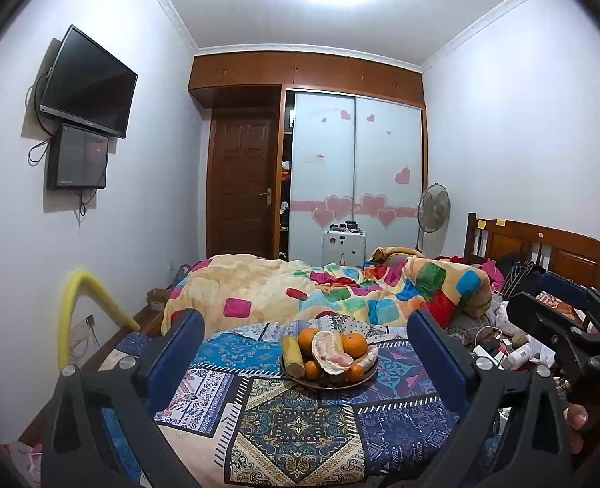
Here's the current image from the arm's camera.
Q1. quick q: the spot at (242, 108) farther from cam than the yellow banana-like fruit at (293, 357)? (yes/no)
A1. Yes.

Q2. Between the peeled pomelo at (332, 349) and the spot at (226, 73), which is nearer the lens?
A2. Pretty sure it's the peeled pomelo at (332, 349).

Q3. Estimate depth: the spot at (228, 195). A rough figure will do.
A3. It's about 2.8 metres away.

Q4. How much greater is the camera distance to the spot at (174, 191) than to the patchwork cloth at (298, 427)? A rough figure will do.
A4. By about 1.8 metres.

